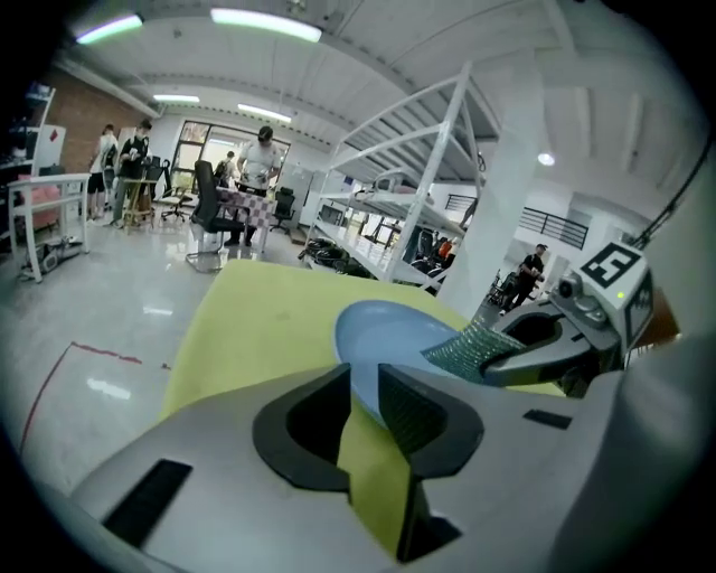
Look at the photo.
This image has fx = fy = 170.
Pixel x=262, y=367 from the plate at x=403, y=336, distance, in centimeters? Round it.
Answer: 22
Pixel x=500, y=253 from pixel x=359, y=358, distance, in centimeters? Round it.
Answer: 118
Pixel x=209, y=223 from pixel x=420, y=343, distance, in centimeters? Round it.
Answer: 178
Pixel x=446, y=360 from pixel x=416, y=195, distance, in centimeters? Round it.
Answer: 81
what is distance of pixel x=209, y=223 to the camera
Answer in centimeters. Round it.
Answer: 113
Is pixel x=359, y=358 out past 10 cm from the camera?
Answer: yes
